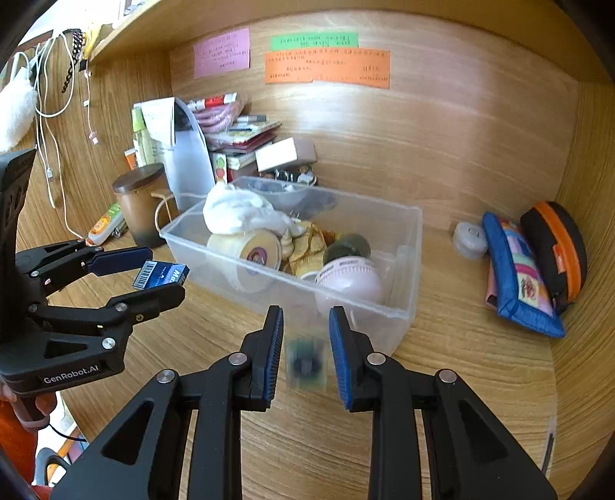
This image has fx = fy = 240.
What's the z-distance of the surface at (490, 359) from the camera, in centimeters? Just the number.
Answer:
17.7
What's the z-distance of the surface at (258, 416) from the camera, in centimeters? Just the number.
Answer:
15.8
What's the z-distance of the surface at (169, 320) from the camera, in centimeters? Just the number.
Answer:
22.7
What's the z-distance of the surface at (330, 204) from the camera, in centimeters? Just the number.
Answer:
29.7
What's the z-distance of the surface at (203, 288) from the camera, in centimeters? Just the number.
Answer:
26.3
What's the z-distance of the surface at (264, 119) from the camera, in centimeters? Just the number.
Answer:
36.5
